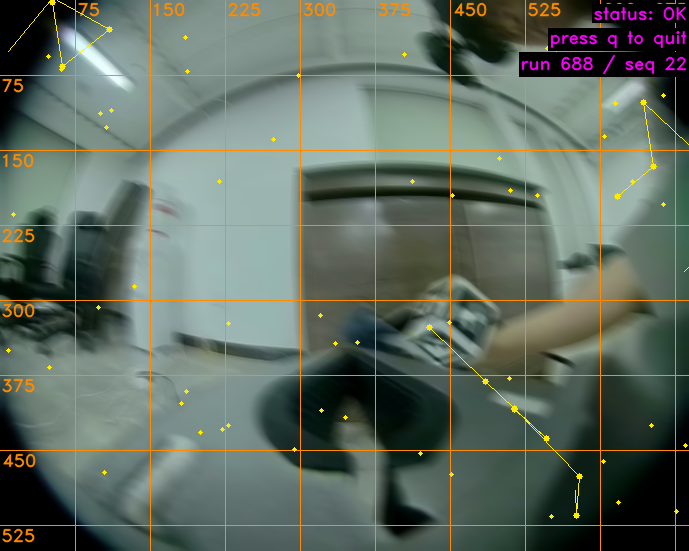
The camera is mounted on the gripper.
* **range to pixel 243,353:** 870 mm.
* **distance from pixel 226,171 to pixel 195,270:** 781 mm.
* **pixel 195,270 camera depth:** 914 mm.
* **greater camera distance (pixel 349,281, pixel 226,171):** Pixel 226,171.
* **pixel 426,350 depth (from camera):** 169 mm.
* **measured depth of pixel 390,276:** 320 mm.
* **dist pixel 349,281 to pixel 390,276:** 83 mm.
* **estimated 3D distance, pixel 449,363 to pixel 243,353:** 1124 mm.
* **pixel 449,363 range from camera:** 155 mm.
